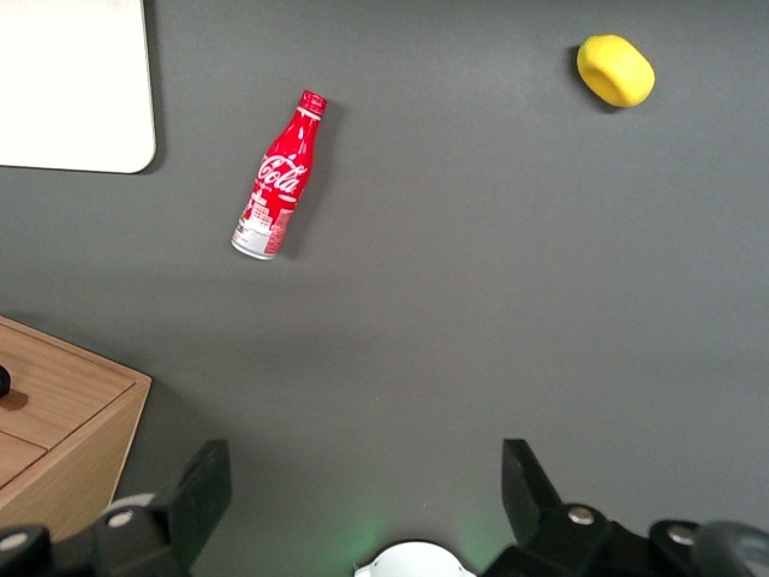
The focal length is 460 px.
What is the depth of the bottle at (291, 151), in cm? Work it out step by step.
Real span ≈ 18.5 cm
Endpoints: (252, 255), (314, 93)
Apparent span = √((314 − 252)² + (255 − 93)²) = 173 px
Depth = focal length × real span / apparent span = 460 × 18.5 / 173 = 49.2 cm
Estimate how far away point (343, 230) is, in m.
0.55
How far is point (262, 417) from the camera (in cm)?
62.8
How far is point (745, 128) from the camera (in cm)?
51.2
